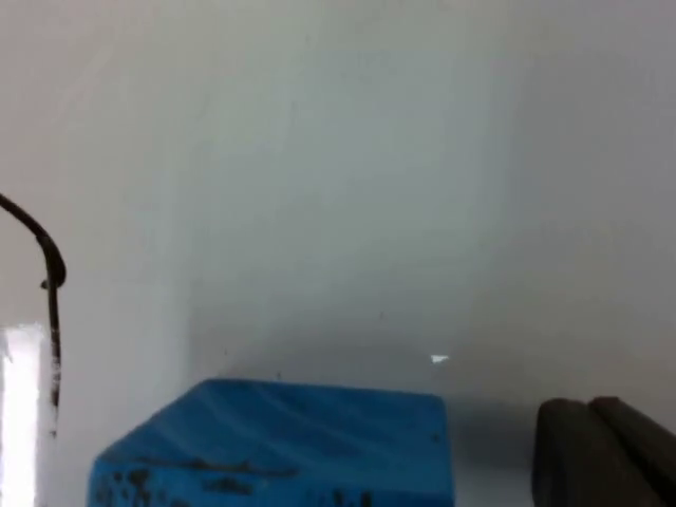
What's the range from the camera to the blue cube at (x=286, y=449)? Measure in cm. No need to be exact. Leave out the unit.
10
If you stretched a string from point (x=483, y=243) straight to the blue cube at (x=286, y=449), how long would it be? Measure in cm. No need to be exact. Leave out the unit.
6
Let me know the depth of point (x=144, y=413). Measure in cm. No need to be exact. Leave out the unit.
14
